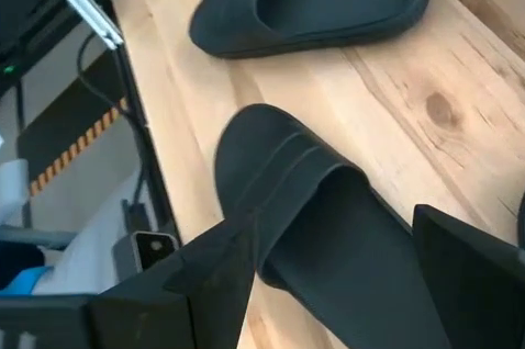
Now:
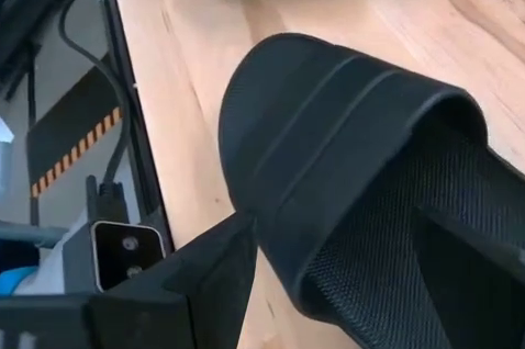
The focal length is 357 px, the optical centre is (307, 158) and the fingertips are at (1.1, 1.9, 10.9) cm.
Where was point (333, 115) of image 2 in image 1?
[283, 171]
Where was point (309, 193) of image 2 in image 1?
[268, 216]
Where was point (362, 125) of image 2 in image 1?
[298, 179]
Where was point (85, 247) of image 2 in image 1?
[128, 249]
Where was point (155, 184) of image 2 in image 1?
[167, 203]
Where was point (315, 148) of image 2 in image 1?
[273, 190]
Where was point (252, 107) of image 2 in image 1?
[236, 159]
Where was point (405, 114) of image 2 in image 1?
[318, 175]
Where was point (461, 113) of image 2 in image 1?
[351, 173]
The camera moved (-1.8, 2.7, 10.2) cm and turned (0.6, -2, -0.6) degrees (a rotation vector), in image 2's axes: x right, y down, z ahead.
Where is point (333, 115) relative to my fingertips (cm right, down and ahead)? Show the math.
Same point in image 1: (283, 171)
Lens distortion: small
With the camera's turn undone = (283, 171) rotated by (-0.6, 2, 0.6) degrees = (295, 175)
Disparity in y = 175 - 115 = 60 px
Pixels from centre = 175 - 158 = 17 px
Depth = (focal length × move down - pixels from centre × move ahead) / disparity = (357 × 2.7 - 17 × 10.2) / 60 = (963.9 - 173.4) / 60 = 790.5 / 60 = 13.2 cm
Right of the camera = (x - centre x) × depth / focal length = (333 - 307) × 13.2 / 357 = 1.0 cm
Down from the camera = (y - centre y) × depth / focal length = (115 - 158) × 13.2 / 357 = -1.6 cm
From the fingertips = (right, down, depth) - fingertips = (1.0, -1.6, 13.2) - (1.1, 1.9, 10.9) = (-0.1, -3.5, 2.3) cm
Between the fingers? no
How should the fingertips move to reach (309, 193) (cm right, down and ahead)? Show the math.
Same point in image 1: (268, 216)
Lens distortion: small
With the camera's turn undone = (268, 216) rotated by (-0.6, 2, 0.6) degrees = (280, 219)
Disparity in x = 280 - 309 = -29 px
Pixels from centre = 280 - 307 = -27 px
Depth = (focal length × move right - pixels from centre × move ahead) / disparity = (357 × (-1.8) - (-27) × 10.2) / (-29) = (-642.6 - (-275.4)) / (-29) = -367.2 / (-29) = 12.7 cm
Right of the camera = (x - centre x) × depth / focal length = (309 - 307) × 12.7 / 357 = 0.1 cm
Down from the camera = (y - centre y) × depth / focal length = (193 - 158) × 12.7 / 357 = 1.2 cm
From the fingertips = (right, down, depth) - fingertips = (0.1, 1.2, 12.7) - (1.1, 1.9, 10.9) = (-1.0, -0.7, 1.8) cm
Between the fingers? no
